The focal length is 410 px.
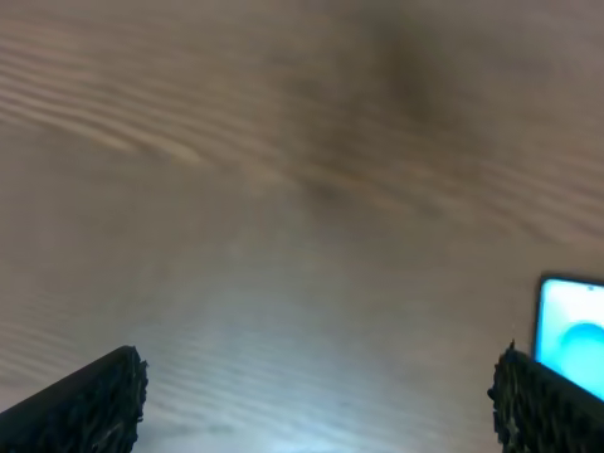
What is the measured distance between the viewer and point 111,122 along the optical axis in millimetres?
319

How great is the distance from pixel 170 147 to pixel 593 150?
328 mm

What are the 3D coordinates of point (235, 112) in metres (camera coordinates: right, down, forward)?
(-0.050, -0.087, 0.317)

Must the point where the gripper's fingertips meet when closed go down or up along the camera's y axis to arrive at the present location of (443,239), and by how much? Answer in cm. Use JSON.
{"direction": "up", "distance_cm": 2.4}

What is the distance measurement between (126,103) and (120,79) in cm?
2.0

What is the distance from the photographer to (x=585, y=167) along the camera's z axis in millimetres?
305

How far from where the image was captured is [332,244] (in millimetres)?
304

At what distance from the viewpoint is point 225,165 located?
0.313 meters

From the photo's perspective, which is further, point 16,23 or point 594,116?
point 16,23

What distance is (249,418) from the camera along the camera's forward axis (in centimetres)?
29.3

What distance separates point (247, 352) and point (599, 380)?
25.4 cm

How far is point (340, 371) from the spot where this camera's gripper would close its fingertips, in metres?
0.213

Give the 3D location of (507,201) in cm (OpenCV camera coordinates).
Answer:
(15.7, -1.9, 30.4)

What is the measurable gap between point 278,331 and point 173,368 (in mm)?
80

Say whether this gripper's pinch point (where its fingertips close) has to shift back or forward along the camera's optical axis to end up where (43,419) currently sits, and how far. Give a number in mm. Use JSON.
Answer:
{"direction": "back", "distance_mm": 30}

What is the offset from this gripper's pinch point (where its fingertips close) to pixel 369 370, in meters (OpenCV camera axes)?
(0.045, 0.071, 0.199)

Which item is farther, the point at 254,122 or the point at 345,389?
the point at 254,122

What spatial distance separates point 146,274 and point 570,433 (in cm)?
28.8

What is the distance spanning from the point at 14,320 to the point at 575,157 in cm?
43.9

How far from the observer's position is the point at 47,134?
319 mm

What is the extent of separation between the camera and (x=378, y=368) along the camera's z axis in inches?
11.56

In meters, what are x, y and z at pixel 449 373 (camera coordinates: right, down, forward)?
(0.108, 0.107, 0.292)

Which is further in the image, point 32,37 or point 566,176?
point 32,37

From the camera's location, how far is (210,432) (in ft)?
0.960

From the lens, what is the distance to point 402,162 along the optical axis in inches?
12.18
